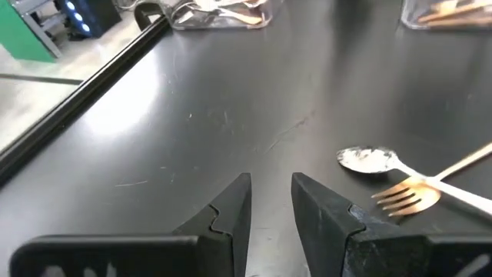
[INFO] left-right and up-down from the tool axis to the gold fork at (407, 198): right: 12 cm, down: 6 cm
[INFO] the gold fork at (407, 198) distance along gripper axis: 8 cm
[INFO] distance camera to the silver spoon at (369, 160): 23 cm
[INFO] side shift to align with the silver spoon at (369, 160): right: 10 cm
